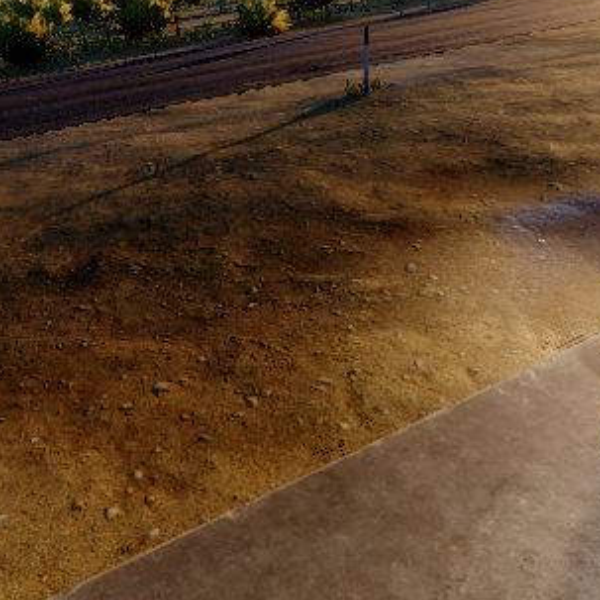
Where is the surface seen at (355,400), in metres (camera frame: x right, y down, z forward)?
(0.36, 0.67, 4.17)

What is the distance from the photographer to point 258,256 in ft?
20.2

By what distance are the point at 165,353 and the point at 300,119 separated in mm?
6774

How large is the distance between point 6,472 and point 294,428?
68.3 inches

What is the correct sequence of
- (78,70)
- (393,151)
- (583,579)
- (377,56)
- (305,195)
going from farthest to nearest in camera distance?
1. (78,70)
2. (377,56)
3. (393,151)
4. (305,195)
5. (583,579)

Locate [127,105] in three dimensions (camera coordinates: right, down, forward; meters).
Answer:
(-3.41, -3.81, 12.47)

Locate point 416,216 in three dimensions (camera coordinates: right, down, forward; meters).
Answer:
(1.20, -0.86, 6.66)

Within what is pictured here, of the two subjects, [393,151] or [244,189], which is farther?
[393,151]

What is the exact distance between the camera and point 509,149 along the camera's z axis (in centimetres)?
836

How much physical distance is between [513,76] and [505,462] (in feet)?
34.5

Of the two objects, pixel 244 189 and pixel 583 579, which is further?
pixel 244 189

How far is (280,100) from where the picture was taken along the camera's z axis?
1206 centimetres

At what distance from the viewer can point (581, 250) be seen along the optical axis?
594 centimetres

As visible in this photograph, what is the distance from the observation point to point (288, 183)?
775cm

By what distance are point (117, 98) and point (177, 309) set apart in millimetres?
9544

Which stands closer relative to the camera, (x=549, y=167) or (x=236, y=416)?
(x=236, y=416)

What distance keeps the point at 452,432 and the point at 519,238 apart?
326cm

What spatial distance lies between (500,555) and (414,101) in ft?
31.1

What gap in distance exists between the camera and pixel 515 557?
277 centimetres

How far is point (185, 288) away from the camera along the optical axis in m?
5.70

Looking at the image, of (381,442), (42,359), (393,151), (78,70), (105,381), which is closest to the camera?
(381,442)

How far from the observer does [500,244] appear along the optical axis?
610cm

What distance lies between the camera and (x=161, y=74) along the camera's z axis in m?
16.0
